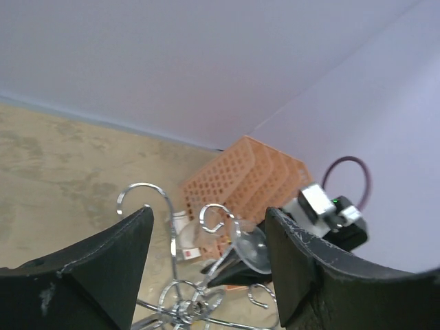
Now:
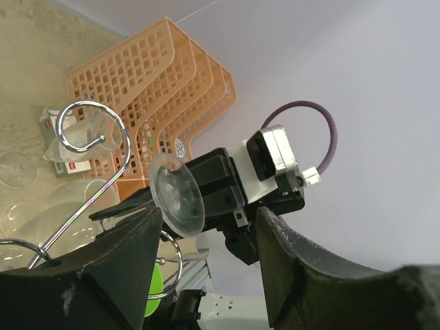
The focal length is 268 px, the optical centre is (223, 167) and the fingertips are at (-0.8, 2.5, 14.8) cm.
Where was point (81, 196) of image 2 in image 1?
[198, 274]
